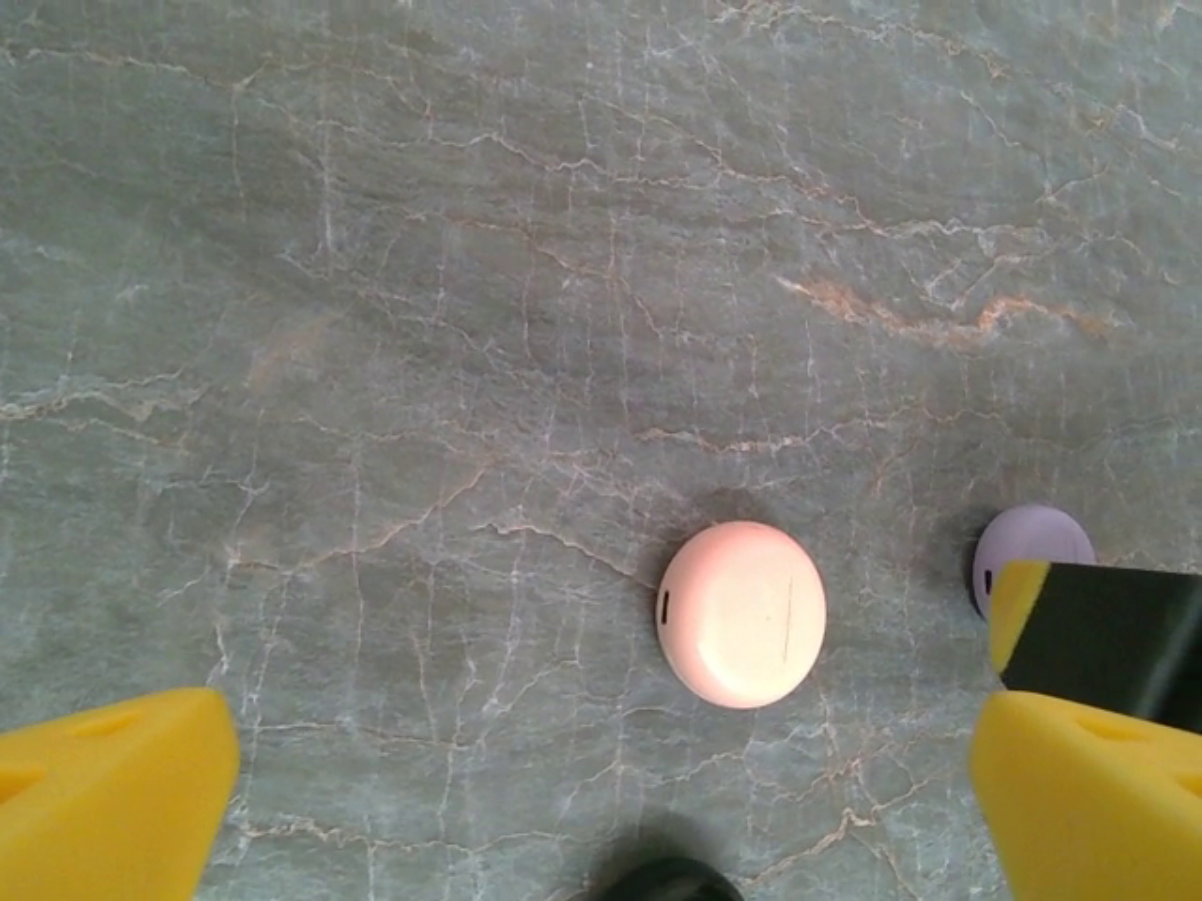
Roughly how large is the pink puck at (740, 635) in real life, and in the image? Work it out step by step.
Physical span ≈ 4.9 cm
Opposite edges: (740, 520), (740, 708)
Span in the image = 708 − 520 = 188 px
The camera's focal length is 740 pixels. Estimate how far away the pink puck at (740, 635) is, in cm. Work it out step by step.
Distance from the camera = focal length × physical span ÷ span in the image = 740 × 4.9 ÷ 188 = 19.3 cm
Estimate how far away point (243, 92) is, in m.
0.164
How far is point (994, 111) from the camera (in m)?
0.279
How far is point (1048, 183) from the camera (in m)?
0.291
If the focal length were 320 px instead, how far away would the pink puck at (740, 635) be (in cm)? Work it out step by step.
Distance from the camera = focal length × physical span ÷ span in the image = 320 × 4.9 ÷ 188 = 8.3 cm
